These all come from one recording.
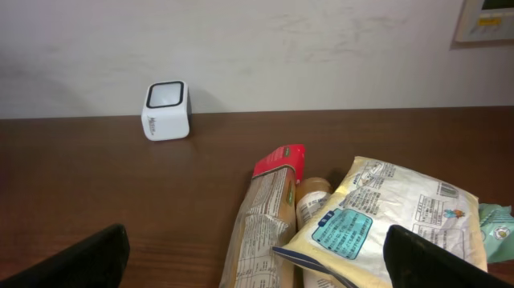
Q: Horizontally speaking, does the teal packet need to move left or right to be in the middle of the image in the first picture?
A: left
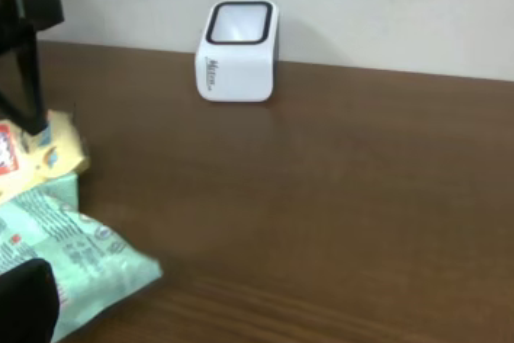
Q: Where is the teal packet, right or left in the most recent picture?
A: left
